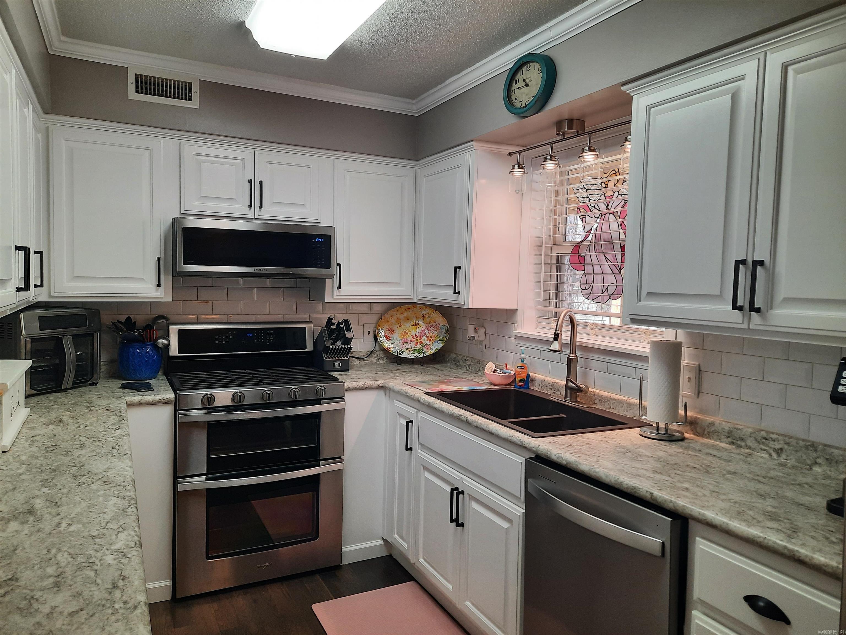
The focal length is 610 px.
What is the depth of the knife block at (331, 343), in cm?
340.3
